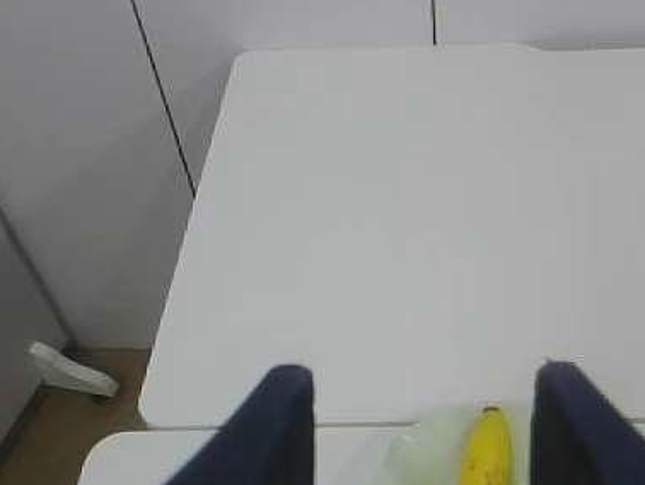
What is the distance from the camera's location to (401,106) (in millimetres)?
1062

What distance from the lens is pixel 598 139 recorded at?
38.39 inches

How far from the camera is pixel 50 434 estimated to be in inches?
67.12

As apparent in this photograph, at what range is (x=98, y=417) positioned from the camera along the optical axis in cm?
171.8

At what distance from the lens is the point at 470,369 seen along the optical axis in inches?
30.59

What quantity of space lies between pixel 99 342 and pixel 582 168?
3.838 feet

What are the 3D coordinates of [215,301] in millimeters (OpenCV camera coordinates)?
(-107, 59, 874)

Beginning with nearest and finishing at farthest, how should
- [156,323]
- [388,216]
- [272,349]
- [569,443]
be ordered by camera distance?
[569,443]
[272,349]
[388,216]
[156,323]

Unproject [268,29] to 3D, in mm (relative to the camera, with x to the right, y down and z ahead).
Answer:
(-74, -292, 1154)

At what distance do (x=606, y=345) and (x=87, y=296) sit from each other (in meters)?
1.14

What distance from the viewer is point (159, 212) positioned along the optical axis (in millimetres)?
1463

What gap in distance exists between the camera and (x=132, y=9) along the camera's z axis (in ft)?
3.79

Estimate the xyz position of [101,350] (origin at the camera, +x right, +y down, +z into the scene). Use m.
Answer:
(-0.454, 0.223, 1.817)

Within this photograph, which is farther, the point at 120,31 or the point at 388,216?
the point at 120,31

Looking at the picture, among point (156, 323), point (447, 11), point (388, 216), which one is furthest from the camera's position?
point (156, 323)

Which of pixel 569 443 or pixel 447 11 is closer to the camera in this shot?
pixel 569 443

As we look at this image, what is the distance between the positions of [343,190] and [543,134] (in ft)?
0.84

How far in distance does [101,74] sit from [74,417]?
2.530 ft

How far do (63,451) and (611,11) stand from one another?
1264 mm

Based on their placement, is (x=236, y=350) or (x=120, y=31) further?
(x=120, y=31)

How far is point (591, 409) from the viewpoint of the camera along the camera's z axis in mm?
100

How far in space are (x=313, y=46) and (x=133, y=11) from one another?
0.24 metres

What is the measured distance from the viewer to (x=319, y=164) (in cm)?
100.2
